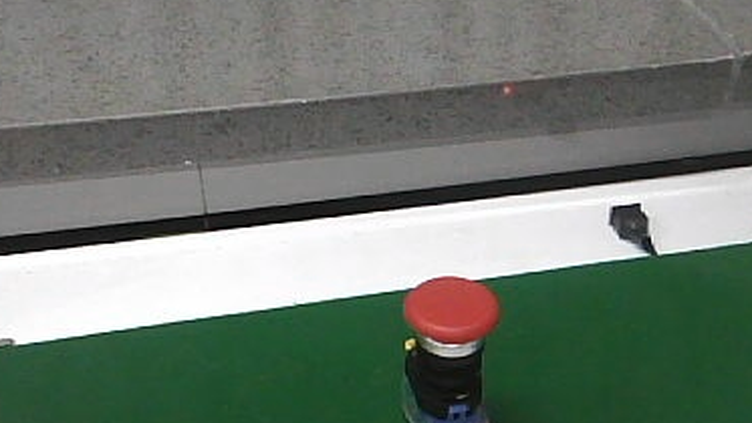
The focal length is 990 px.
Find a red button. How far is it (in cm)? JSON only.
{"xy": [448, 309], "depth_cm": 38.6}
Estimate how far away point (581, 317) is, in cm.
50.0
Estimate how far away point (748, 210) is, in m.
0.70
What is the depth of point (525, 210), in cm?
70.1
